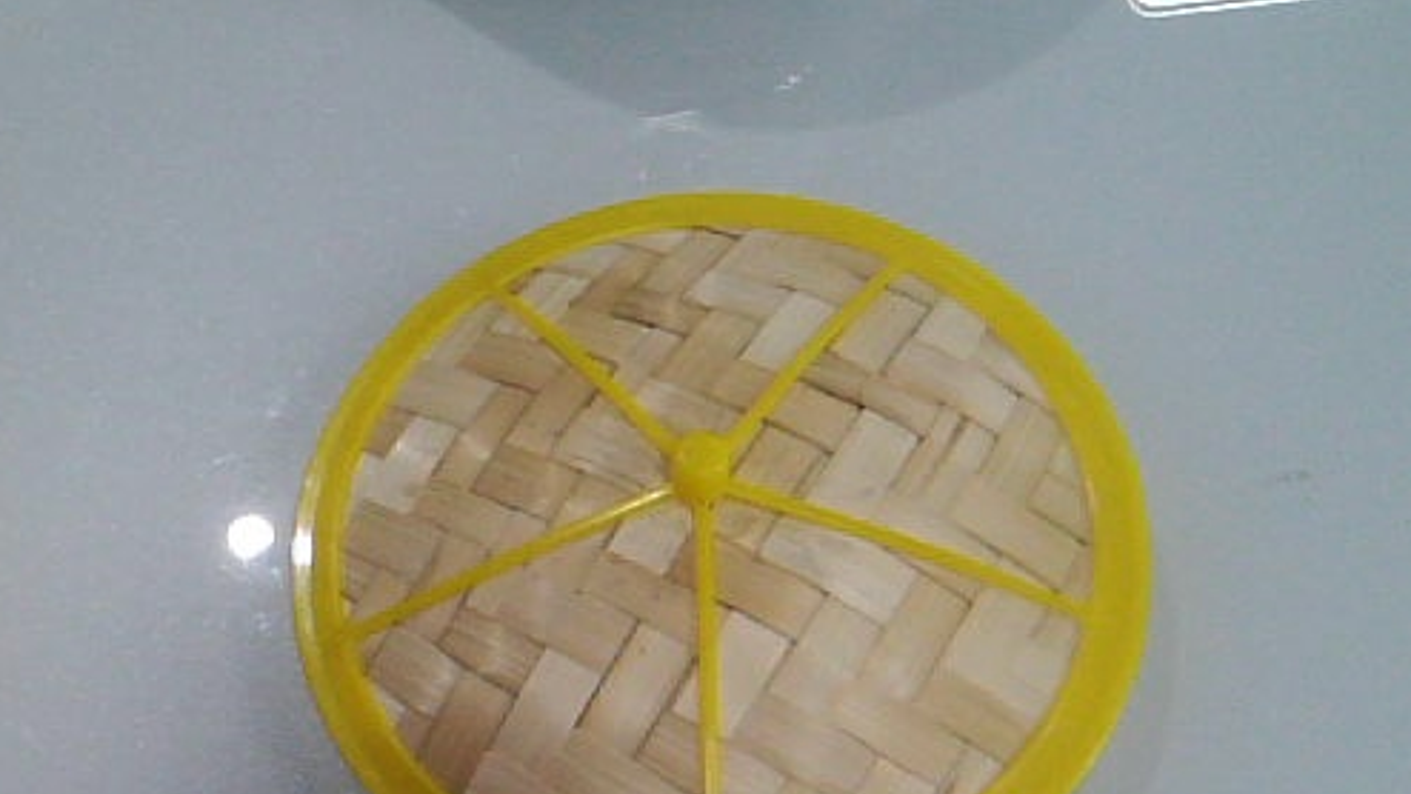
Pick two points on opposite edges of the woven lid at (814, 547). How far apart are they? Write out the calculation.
Physical size ≈ 21.6 cm
Endpoints: (302, 642), (1134, 488)
Size in the image = √((1134 - 302)² + (642 - 488)²) = 846 px
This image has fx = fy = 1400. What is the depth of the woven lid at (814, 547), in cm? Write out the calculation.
Distance = focal length × physical size / size in the image = 1400 × 21.6 / 846 = 35.7 cm
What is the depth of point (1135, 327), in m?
0.402
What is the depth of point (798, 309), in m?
0.381
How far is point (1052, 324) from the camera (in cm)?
40.6
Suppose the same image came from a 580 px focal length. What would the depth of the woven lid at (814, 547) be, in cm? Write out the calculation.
Distance = focal length × physical size / size in the image = 580 × 21.6 / 846 = 14.8 cm
